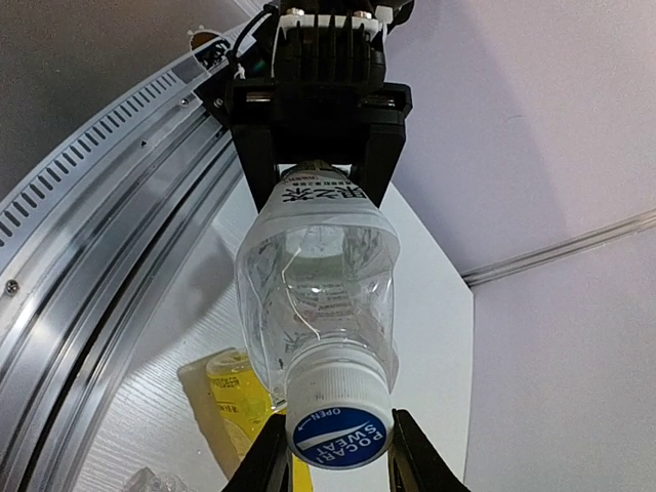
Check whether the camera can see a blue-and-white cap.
yes
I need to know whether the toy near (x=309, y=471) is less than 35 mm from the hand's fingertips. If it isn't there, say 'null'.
null
